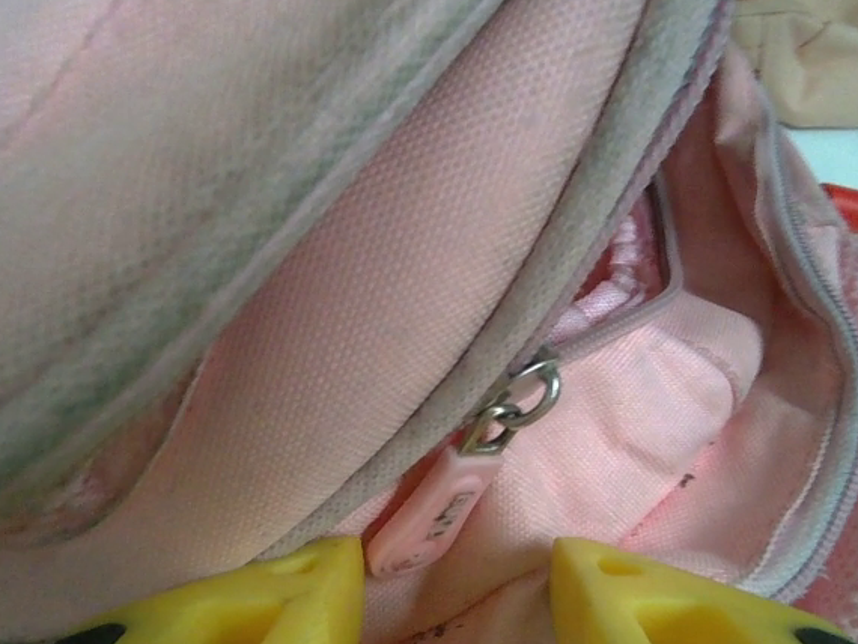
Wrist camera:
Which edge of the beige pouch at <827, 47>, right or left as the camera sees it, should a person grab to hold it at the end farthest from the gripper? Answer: right
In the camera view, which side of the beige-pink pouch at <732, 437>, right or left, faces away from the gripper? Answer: right
